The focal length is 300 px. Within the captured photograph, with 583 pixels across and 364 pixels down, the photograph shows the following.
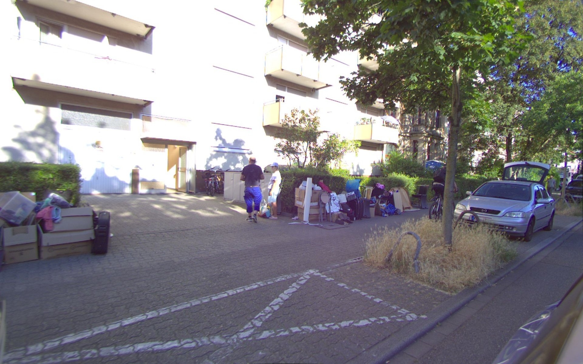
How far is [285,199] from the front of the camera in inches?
357

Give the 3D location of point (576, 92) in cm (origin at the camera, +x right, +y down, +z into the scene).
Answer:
(1361, -394, 1422)

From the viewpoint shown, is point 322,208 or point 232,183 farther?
point 232,183

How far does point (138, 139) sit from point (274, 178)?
7.42 meters

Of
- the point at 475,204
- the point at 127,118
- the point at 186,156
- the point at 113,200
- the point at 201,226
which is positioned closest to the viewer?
the point at 201,226

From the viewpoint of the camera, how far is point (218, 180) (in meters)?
14.2

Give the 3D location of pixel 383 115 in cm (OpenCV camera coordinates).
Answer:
(713, -451, 2245)

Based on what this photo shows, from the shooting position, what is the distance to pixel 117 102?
39.9 feet

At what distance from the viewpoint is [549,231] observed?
853 centimetres

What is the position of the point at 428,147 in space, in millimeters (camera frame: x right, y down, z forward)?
(12671, -2717, 27095)

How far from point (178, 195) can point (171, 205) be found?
3258 mm

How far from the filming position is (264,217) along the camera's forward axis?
846 cm

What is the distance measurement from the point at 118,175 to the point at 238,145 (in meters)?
5.87

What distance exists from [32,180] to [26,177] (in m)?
0.09

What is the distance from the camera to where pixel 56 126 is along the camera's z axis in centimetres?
1091

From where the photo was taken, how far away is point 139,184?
12.9m

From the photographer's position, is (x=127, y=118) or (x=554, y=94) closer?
(x=127, y=118)

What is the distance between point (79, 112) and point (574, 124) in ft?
66.6

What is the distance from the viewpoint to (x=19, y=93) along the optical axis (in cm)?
1022

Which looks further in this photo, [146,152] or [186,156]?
[186,156]

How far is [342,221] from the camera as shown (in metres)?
8.21

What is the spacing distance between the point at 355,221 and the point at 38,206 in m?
6.94

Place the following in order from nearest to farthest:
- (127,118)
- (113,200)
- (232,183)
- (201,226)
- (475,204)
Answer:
(201,226), (475,204), (113,200), (232,183), (127,118)
